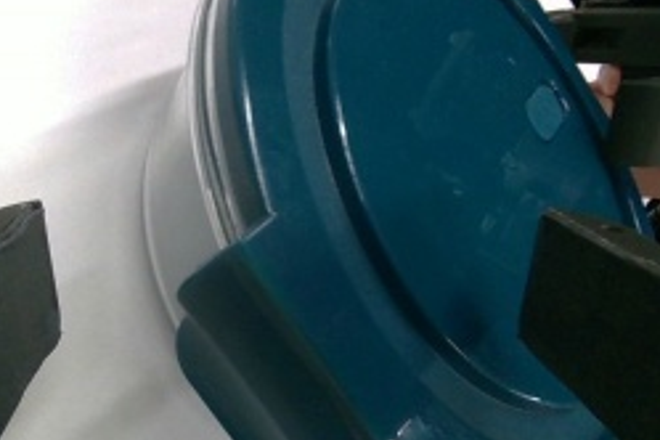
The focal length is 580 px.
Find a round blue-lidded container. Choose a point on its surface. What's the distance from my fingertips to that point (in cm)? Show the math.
Where the fingertips would meet: pixel (277, 224), depth ≈ 10.8 cm
Round blue-lidded container: pixel (383, 133), depth ≈ 11.0 cm
Forward = object depth − fingertip depth = 11.0 − 10.8 = 0.2 cm
Right of the fingertips ≈ 2.0 cm
Down from the fingertips ≈ -1.8 cm
Straight-line distance = √(forward² + right² + down²) = √(0.2² + 2.0² + (-1.8)²) = 2.7 cm
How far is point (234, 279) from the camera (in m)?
0.09
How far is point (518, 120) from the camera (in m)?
0.14
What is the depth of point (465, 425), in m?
0.10
